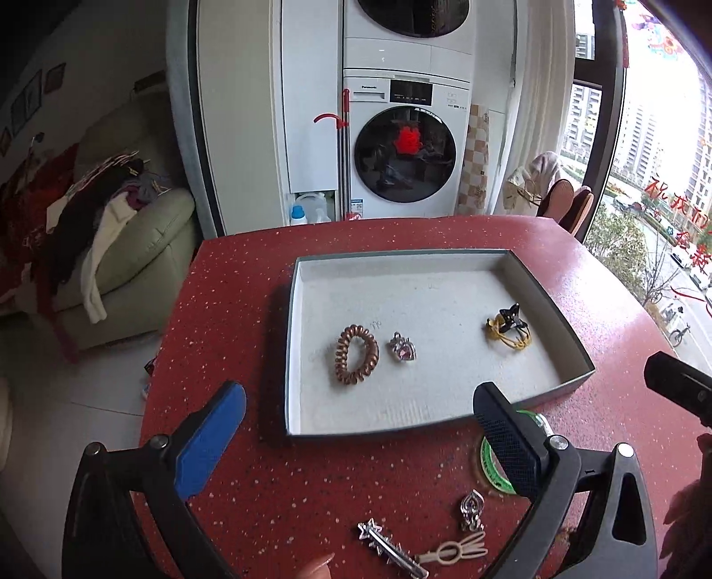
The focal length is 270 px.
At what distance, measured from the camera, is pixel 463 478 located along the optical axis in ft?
0.562

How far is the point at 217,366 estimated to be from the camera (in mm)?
247

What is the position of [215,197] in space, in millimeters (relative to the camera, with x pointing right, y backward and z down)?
(-551, -897, -410)

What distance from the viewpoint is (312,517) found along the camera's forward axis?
0.152 m

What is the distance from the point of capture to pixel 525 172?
908 millimetres

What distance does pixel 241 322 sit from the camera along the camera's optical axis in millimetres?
290

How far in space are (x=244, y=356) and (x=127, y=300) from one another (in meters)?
0.799

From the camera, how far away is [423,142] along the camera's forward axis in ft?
3.567

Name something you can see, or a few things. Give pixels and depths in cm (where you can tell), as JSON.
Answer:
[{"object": "brown spiral hair tie", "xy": [356, 354]}, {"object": "silver pendant", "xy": [472, 512], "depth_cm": 14.6}, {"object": "shallow grey tray", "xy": [551, 387]}, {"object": "small silver heart charm", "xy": [402, 348], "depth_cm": 24.6}, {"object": "red speckled table", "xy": [248, 480], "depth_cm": 16.9}, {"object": "silver star clip", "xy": [387, 547]}]

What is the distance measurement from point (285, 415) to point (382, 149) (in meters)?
1.223

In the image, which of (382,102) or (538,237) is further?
(382,102)

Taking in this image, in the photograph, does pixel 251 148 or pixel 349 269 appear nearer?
pixel 349 269

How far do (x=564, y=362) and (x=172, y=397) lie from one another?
41.3cm

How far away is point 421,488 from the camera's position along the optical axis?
168 millimetres

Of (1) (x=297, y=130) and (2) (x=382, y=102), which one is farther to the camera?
(1) (x=297, y=130)

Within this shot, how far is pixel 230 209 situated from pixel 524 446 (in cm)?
111.2

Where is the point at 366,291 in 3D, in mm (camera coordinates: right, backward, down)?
(9, -319, -15)

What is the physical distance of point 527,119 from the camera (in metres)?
0.876
